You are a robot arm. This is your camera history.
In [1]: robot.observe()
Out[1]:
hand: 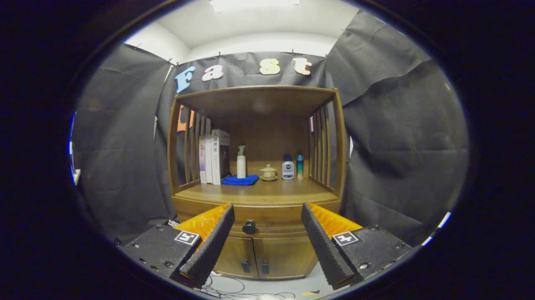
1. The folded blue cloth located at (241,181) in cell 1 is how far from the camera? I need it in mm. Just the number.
564
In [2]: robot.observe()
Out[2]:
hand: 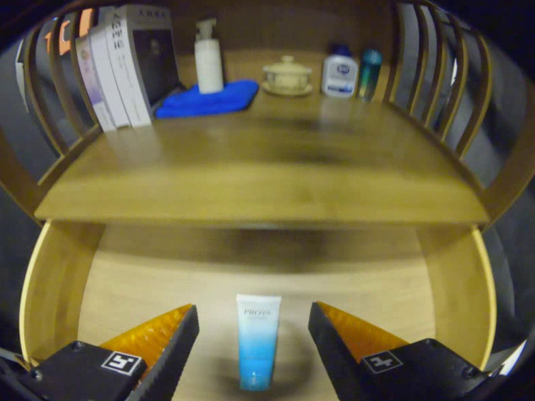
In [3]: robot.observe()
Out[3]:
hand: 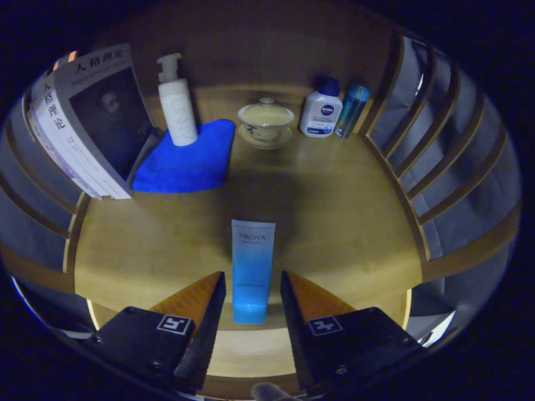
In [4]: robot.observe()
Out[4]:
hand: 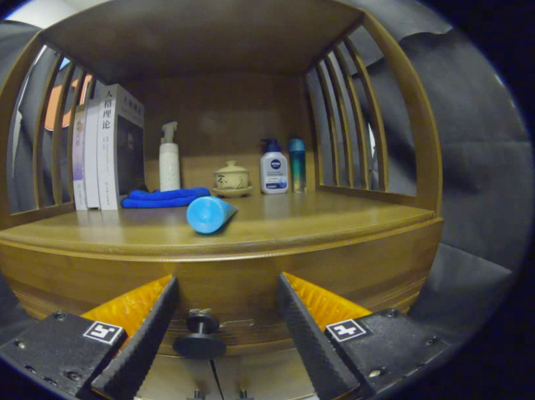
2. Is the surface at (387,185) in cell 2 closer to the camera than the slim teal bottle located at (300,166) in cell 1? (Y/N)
Y.
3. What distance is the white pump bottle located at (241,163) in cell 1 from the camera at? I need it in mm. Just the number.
646
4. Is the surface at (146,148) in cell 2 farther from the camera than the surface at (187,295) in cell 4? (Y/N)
Y.
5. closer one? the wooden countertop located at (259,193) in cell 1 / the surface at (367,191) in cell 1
wooden countertop located at (259,193) in cell 1
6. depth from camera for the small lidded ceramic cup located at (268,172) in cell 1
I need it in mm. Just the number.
646
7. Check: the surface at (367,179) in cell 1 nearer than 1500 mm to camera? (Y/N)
Y.
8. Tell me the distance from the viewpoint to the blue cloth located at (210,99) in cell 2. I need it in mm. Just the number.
288
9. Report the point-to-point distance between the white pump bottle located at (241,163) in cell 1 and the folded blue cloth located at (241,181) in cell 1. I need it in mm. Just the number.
118
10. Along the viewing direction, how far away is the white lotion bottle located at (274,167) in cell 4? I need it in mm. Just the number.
492
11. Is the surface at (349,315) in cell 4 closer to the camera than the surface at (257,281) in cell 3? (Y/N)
Y.
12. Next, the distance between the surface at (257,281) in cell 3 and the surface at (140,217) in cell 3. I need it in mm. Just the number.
170
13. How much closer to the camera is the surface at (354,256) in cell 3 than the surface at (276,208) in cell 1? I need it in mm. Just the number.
155
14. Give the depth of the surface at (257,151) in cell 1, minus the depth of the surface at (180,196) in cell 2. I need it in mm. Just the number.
546
